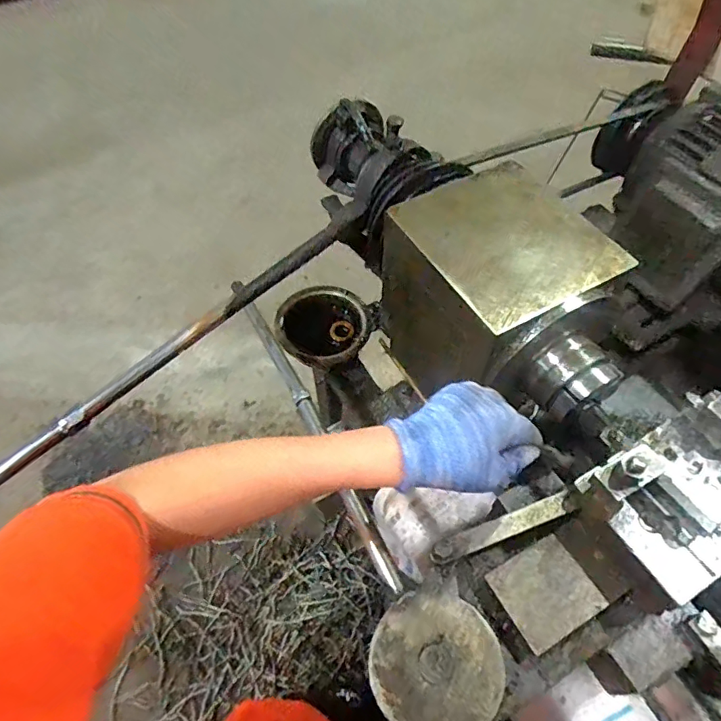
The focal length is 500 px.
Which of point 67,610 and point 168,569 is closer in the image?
point 67,610

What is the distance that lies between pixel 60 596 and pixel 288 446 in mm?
160

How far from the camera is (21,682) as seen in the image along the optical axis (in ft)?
0.679

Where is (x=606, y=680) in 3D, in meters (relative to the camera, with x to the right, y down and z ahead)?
(0.213, 0.277, 0.437)

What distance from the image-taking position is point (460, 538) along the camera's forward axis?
44.0 centimetres

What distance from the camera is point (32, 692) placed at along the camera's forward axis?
208 mm

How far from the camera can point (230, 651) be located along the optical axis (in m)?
1.153

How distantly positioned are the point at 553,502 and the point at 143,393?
135.6 centimetres

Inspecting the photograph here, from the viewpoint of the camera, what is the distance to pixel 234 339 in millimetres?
1631

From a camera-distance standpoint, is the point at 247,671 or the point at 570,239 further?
the point at 247,671

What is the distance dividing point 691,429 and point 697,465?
0.104 ft

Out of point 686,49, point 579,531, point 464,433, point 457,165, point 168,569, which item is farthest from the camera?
point 168,569

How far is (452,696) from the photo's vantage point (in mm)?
368

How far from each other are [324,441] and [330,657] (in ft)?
3.039

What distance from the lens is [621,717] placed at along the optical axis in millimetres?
474

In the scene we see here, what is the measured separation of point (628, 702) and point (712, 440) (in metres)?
0.262

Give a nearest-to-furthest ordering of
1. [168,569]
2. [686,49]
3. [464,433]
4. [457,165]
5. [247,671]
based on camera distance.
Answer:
[464,433] < [457,165] < [686,49] < [247,671] < [168,569]

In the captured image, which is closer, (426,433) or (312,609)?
(426,433)

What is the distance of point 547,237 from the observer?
1.479ft

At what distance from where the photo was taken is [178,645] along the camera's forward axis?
1.172m

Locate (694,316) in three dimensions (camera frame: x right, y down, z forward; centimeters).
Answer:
(43.5, -5.8, 65.7)

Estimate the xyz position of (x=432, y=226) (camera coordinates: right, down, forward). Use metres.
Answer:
(0.065, -0.121, 0.456)

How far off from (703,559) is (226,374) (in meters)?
1.488
